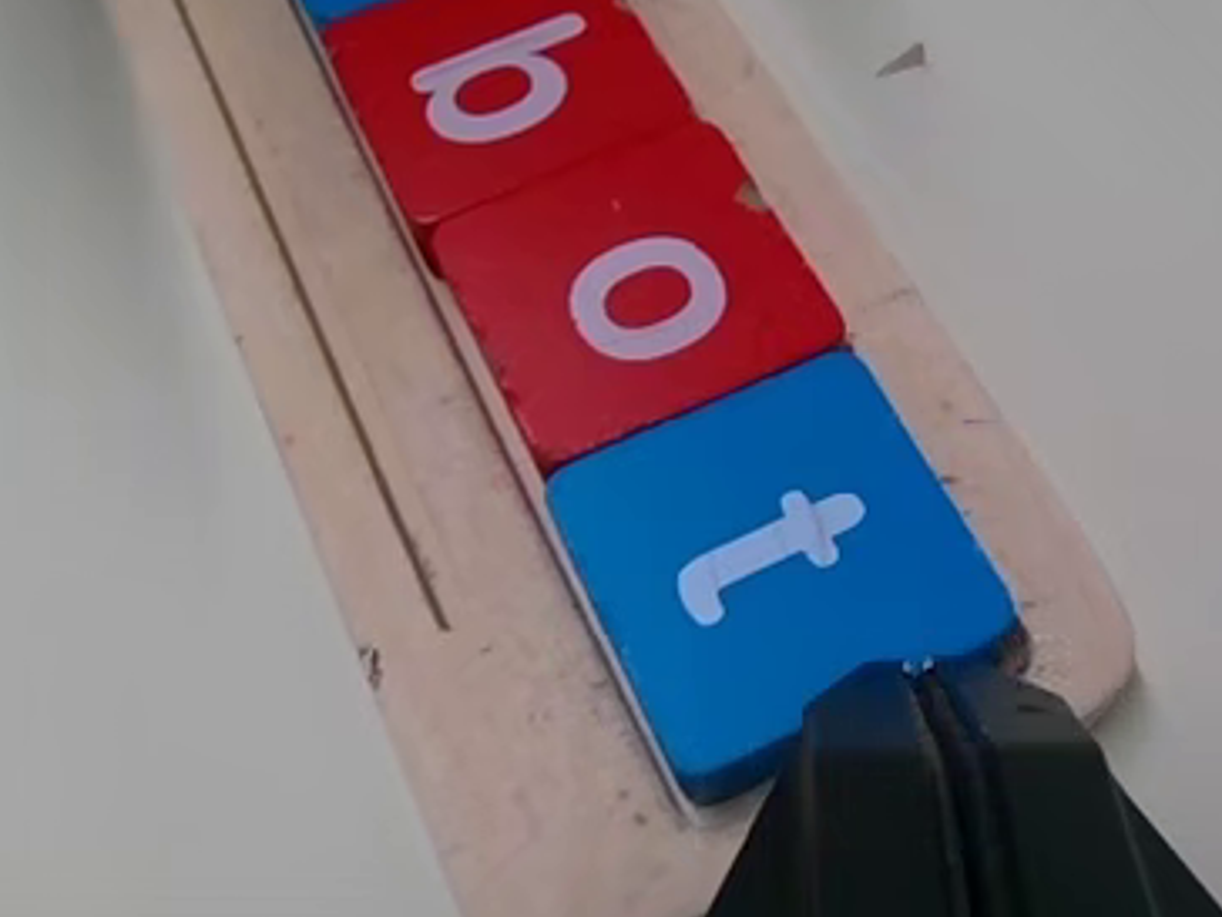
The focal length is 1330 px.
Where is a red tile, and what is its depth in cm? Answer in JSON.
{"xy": [636, 287], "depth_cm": 12.6}
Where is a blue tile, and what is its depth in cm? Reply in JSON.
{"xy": [770, 545], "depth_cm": 11.3}
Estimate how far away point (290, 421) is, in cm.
12.6
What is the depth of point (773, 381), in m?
0.120
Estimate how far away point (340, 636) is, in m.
0.119
